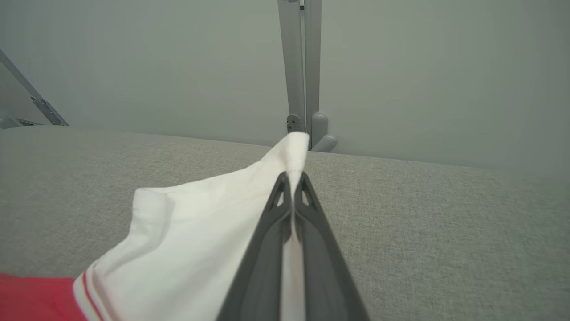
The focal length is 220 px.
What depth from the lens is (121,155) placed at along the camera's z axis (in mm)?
254

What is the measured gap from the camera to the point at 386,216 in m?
0.178

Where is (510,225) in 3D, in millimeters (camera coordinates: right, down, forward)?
(178, 52, 164)

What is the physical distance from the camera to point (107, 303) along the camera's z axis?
0.150 m

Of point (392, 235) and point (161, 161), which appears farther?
point (161, 161)

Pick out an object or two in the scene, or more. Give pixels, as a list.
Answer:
- grey metal post (301,67)

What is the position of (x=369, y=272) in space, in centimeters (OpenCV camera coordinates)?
(5.9, 7.7, 14.8)

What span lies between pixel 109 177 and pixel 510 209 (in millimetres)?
379

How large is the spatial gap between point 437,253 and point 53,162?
408 mm

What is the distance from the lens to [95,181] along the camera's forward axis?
0.227 m

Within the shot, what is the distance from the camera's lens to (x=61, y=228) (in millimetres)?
188

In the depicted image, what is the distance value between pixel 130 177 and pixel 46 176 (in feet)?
0.365

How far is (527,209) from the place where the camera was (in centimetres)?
17.3

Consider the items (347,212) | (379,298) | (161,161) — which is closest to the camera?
(379,298)

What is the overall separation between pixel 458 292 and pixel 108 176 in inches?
12.68

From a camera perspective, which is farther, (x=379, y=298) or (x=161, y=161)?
(x=161, y=161)

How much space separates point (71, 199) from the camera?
8.35 inches

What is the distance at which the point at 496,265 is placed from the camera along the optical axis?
0.145 metres
